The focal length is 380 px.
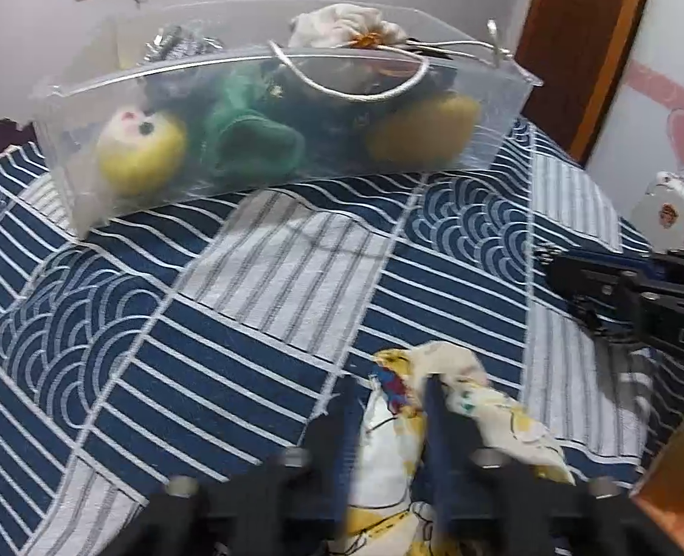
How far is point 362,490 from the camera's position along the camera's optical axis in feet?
0.29

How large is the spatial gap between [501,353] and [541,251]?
8.2cm

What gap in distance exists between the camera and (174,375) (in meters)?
0.12

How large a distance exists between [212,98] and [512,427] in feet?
0.53

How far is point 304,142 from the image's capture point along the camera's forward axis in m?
0.17

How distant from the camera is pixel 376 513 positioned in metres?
0.09

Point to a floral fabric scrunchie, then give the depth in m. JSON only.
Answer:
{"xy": [506, 420], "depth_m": 0.097}

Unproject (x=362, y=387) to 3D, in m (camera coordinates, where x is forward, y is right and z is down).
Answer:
(0.124, 0.007, 0.037)

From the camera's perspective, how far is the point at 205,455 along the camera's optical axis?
10.7 cm

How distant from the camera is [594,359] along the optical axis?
145 millimetres

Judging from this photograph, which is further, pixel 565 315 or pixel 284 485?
pixel 565 315

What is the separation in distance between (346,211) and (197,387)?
0.350ft

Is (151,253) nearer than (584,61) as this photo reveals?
Yes

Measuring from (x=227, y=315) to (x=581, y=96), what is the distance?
2127 mm

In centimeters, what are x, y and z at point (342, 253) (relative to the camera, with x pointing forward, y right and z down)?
(16.5, 0.0, -1.1)

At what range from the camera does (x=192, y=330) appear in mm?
134

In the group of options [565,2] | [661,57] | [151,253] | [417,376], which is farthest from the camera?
[565,2]

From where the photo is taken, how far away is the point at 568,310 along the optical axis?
0.16 meters
